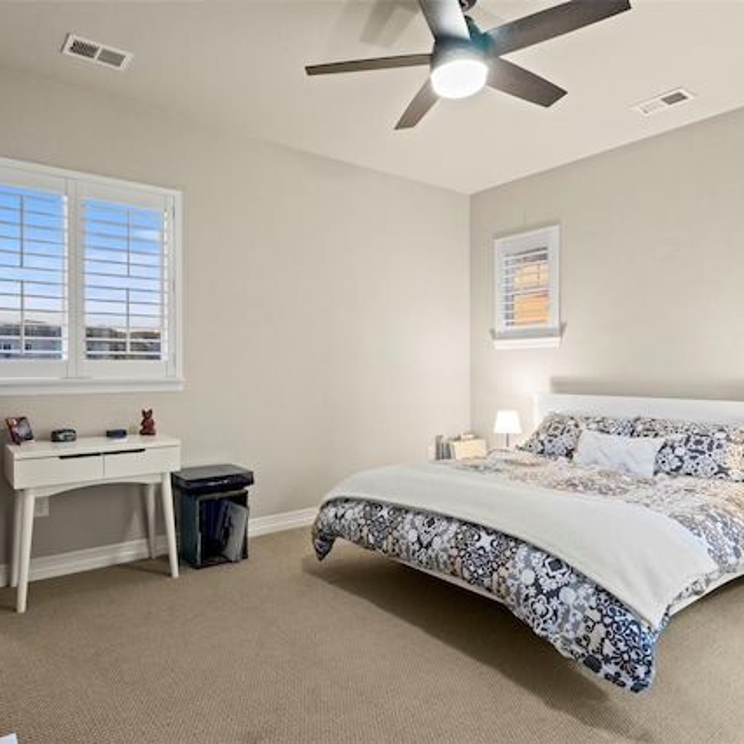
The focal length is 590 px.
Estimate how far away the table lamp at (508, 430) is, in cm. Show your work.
Edge pixels: (507, 409), (507, 449)
True size ≈ 33.0 cm
Size in pixels = 449 − 409 = 40 px
Depth = focal length × true size / size in pixels = 590 × 33.0 / 40 = 486.8 cm
